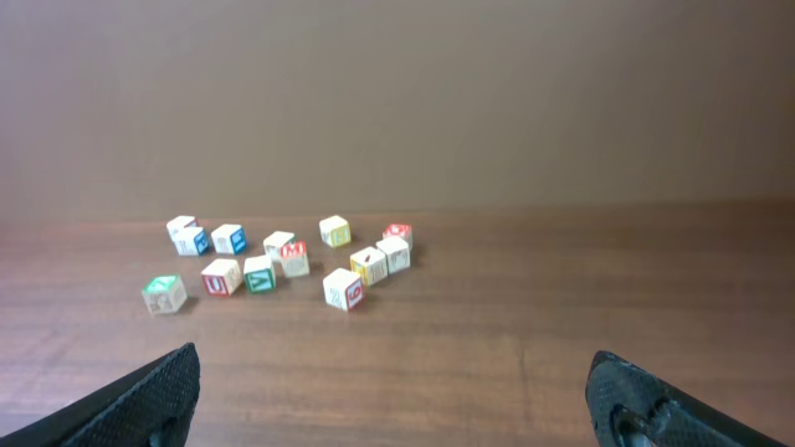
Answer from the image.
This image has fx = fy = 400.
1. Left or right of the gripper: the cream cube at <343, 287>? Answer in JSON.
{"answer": "left"}
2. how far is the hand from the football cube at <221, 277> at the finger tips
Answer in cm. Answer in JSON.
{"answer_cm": 41.0}
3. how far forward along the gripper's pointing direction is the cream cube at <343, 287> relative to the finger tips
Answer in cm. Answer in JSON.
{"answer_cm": 27.5}
